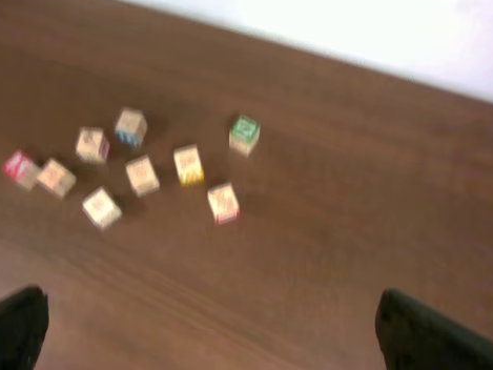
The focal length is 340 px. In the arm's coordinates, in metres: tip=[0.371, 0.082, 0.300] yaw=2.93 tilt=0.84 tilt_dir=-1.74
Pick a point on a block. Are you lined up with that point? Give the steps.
Block: pixel (144, 181)
Spot straight below the gripper: (223, 322)
Error right in the image ≈ -0.094 m
Error up in the image ≈ 0.157 m
Image right, in the arm's axes = (cos(yaw), sin(yaw)) = (cos(2.93), sin(2.93)) = (-0.978, 0.210)
Image up, in the arm's axes = (-sin(yaw), cos(yaw)) = (-0.210, -0.978)
Move = error right × image right + error up × image up = -0.094 × (-0.978, 0.210) + 0.157 × (-0.210, -0.978) = (0.059, -0.173) m
Target = tip + move = (0.371, 0.082) + (0.059, -0.173) = (0.430, -0.091) m
Length of the move = √(0.059² + (-0.173)²) = 0.183 m
Lined up (within 0.02 m)? 0.183 ≥ 0.02, so no
